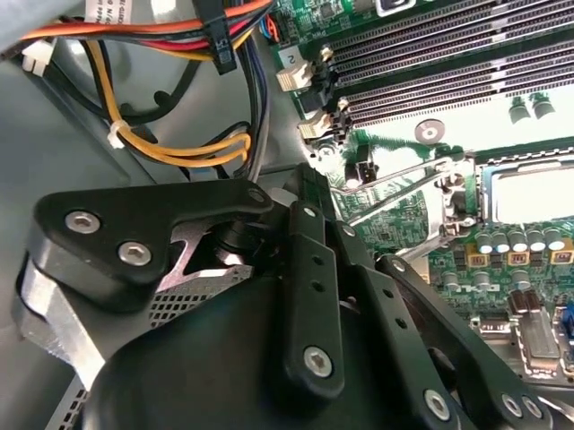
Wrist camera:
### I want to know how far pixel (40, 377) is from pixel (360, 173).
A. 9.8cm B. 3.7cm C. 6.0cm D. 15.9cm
D. 15.9cm

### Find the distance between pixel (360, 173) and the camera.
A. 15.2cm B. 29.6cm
A. 15.2cm

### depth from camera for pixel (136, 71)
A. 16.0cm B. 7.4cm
A. 16.0cm

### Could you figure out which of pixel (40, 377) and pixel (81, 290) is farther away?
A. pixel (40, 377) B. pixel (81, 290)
A. pixel (40, 377)

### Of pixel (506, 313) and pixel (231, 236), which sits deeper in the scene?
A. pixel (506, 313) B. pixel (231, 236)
A. pixel (506, 313)

